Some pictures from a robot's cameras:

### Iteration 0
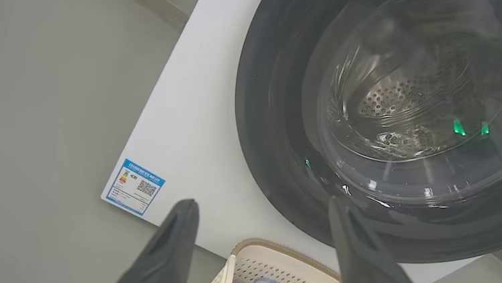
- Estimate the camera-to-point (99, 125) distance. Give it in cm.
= 68

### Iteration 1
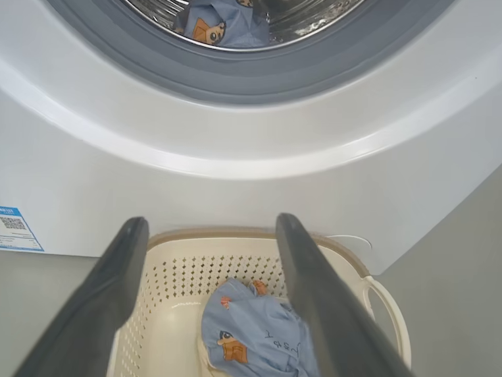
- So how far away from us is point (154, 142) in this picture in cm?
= 30
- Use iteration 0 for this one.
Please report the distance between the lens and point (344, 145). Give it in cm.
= 46
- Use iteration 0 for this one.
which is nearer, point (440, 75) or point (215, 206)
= point (440, 75)
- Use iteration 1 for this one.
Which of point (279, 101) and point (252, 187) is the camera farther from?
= point (252, 187)
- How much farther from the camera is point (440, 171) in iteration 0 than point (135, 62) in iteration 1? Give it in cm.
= 23
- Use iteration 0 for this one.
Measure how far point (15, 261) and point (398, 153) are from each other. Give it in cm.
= 55
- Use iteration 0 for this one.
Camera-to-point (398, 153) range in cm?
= 47
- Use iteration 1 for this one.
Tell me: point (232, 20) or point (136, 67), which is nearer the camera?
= point (136, 67)
